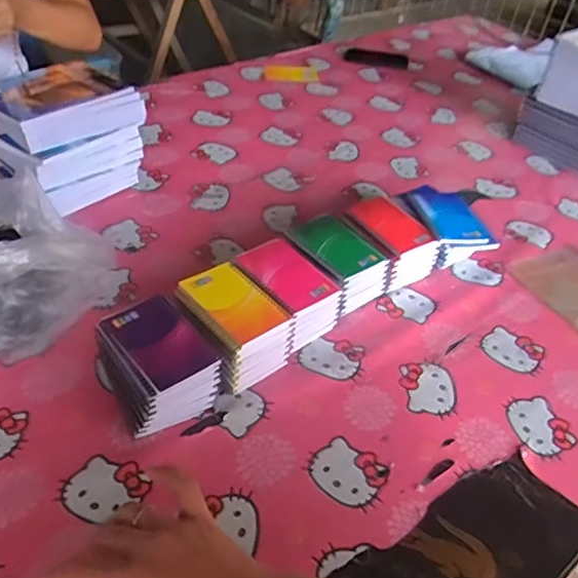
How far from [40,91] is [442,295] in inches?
28.22

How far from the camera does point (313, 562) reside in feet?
1.899

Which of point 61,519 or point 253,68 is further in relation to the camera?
point 253,68

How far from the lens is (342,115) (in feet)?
4.399

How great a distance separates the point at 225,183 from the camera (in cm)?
107.7

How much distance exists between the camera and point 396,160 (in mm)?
1213

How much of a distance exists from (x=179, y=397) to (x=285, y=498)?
161 millimetres

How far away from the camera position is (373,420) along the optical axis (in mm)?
713

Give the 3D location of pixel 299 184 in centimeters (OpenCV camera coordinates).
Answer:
(1.9, -19.6, 109.3)

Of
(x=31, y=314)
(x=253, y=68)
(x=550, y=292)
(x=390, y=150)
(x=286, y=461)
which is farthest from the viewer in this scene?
(x=253, y=68)

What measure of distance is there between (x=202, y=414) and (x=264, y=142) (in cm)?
70.1

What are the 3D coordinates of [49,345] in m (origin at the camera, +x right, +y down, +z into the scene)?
(-0.309, 0.073, 0.755)

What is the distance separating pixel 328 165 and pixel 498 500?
725mm

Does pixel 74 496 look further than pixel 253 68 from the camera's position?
No

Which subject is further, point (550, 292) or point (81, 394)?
point (550, 292)

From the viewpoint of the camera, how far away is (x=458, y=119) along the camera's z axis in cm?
139.2

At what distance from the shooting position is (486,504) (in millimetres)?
642

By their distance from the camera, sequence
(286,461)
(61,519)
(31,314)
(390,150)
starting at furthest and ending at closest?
(390,150)
(31,314)
(286,461)
(61,519)

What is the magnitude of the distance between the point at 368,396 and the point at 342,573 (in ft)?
0.731

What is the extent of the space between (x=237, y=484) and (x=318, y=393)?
158 millimetres

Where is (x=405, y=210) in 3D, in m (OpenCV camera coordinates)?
(0.185, -0.125, 0.933)

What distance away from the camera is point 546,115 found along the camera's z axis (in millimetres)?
1239

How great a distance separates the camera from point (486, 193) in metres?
1.155
